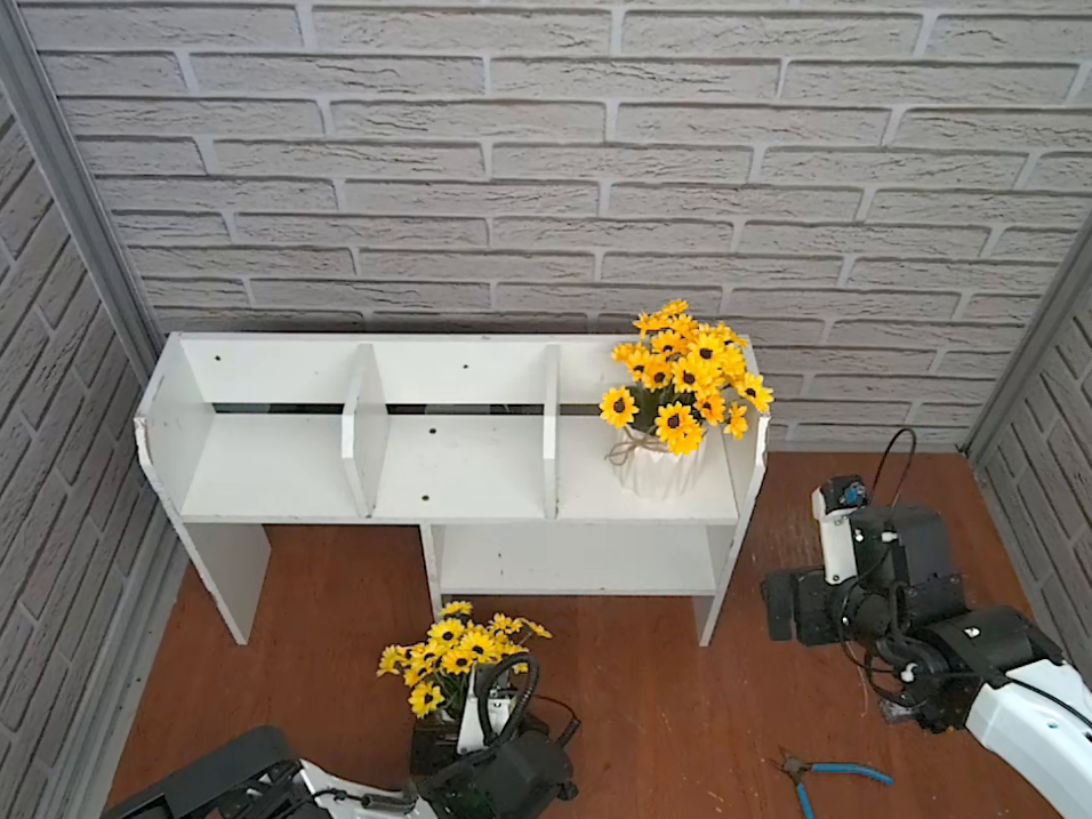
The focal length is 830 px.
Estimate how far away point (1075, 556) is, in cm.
105.0
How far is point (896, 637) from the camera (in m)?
0.60
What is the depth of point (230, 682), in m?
0.99
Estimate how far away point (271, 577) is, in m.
1.09
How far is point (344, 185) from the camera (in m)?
0.97
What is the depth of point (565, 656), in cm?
101.1
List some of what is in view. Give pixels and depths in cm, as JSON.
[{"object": "blue handled pliers", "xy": [799, 771], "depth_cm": 91.7}]
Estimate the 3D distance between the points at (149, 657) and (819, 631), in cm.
78.9
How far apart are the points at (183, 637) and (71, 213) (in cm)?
51.6
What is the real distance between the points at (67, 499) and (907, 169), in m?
1.05
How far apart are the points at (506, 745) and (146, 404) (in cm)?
46.8
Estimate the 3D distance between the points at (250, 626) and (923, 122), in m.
0.97
